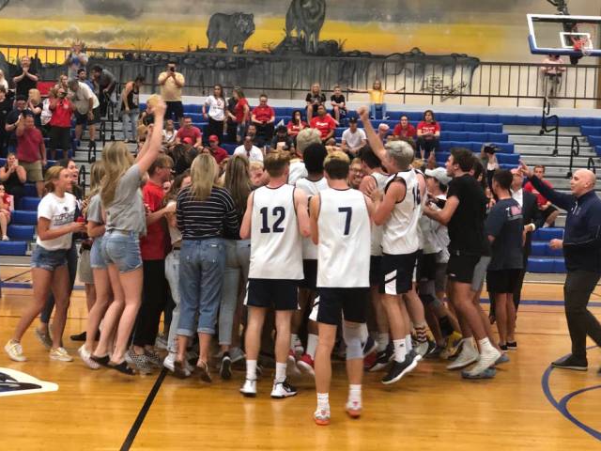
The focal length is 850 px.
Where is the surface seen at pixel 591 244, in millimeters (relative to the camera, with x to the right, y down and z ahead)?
(2509, 166, 7351)

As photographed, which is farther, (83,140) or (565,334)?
(83,140)

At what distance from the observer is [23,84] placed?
18463 millimetres

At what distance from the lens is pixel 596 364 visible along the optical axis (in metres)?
7.92

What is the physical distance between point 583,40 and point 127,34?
47.1 ft

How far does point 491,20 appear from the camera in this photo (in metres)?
25.3

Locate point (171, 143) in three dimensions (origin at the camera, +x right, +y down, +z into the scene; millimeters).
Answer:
(-2366, -1506, 15534)

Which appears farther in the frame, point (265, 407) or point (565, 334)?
point (565, 334)

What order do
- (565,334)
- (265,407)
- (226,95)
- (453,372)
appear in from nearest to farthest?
1. (265,407)
2. (453,372)
3. (565,334)
4. (226,95)

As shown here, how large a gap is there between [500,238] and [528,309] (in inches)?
131

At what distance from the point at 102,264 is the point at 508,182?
362cm

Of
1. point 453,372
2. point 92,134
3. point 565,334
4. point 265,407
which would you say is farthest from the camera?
point 92,134

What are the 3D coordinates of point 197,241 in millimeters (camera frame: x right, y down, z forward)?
(-811, 130, 6688)

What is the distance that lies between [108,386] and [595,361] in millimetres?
4519

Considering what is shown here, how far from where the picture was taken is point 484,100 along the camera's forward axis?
2425cm

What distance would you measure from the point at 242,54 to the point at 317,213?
63.0 ft

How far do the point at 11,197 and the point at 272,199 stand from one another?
10.3m

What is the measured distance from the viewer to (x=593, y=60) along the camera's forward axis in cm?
2480

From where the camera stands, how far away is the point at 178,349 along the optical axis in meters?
6.87

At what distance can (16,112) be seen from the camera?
16514 millimetres

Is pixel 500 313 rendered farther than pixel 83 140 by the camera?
No

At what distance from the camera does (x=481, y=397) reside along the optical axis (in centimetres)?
660

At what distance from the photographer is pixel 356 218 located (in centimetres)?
587
